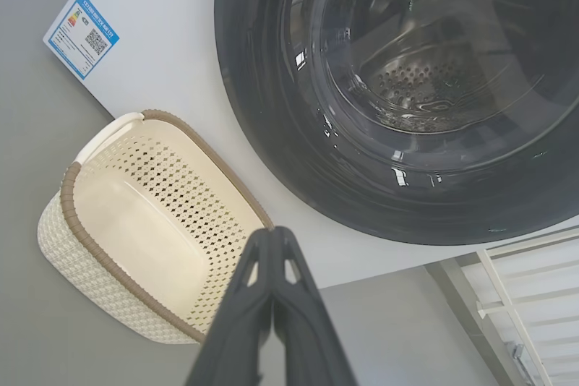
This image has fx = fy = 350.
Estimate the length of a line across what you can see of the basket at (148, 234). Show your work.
Real span ≈ 23.6 cm
Opposite edges: (100, 307), (207, 146)
Span in pixels = sqrt((207 - 100)^2 + (307 - 146)^2) = 193 px
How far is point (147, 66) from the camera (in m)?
0.45
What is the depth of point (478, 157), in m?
0.41
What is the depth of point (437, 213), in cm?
43.6
